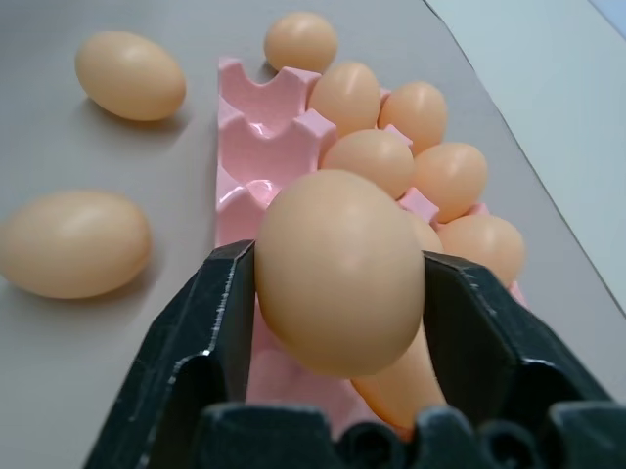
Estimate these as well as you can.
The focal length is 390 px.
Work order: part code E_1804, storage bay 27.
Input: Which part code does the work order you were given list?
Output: The work order lists part code E_1804.
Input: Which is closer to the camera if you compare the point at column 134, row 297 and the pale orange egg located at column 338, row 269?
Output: pale orange egg located at column 338, row 269
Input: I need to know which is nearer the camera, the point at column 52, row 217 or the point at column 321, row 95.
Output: point at column 52, row 217
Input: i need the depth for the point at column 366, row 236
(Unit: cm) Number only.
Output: 8.8
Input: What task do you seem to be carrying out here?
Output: I seem to be placing eggs into a pink egg holder.
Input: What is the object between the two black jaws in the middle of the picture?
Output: An egg
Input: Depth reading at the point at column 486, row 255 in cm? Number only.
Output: 16.6
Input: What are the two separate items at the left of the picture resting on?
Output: A grey surface
